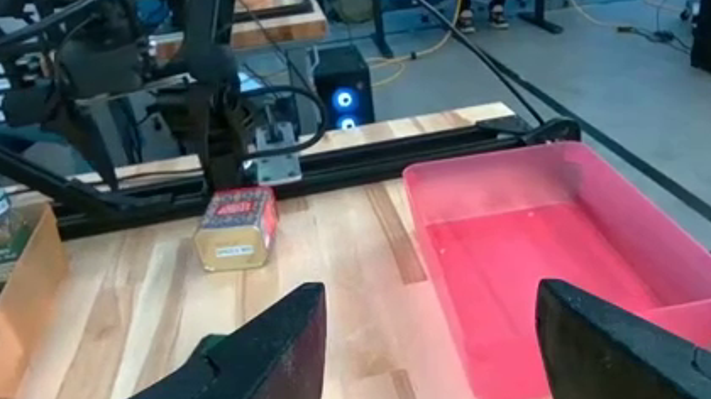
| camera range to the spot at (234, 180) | 64 centimeters. |
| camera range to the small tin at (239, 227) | 53 centimeters. |
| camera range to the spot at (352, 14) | 409 centimeters. |
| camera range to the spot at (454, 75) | 330 centimeters. |
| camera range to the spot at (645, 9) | 408 centimeters. |
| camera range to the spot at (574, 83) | 307 centimeters. |
